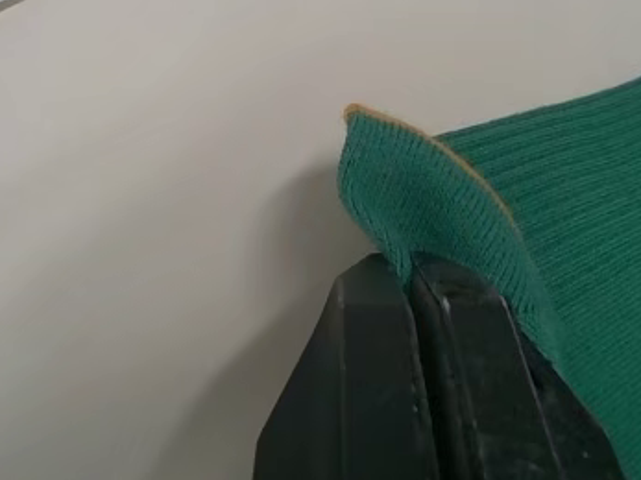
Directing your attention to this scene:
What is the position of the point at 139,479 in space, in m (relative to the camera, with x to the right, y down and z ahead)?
(-0.027, 0.036, 0.110)

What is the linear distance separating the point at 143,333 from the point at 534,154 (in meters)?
0.078

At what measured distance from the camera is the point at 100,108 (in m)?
0.143

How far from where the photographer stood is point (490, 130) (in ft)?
0.449

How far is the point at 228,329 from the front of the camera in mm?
122

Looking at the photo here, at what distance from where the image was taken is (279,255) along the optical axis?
0.129 metres

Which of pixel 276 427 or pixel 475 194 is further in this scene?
pixel 475 194

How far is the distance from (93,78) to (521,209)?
0.088 meters

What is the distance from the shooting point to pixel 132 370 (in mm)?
118

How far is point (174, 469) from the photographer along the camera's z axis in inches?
4.39

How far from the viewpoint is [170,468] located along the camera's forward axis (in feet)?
0.366

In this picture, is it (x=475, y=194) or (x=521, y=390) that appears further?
(x=475, y=194)

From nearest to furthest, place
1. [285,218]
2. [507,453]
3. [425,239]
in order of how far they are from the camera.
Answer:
[507,453] → [425,239] → [285,218]

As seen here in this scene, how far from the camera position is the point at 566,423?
64 mm

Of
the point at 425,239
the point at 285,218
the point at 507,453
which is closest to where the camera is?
the point at 507,453

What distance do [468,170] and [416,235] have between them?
0.053 ft

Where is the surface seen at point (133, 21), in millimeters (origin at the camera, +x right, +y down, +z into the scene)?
(-40, -48, 156)

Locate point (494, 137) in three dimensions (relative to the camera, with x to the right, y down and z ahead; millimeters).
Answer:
(33, -19, 136)

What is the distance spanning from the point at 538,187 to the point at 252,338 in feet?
0.191

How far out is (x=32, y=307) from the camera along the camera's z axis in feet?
0.396

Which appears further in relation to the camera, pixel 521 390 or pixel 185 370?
pixel 185 370

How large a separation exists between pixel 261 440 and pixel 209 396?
0.050m

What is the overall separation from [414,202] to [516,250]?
19 millimetres
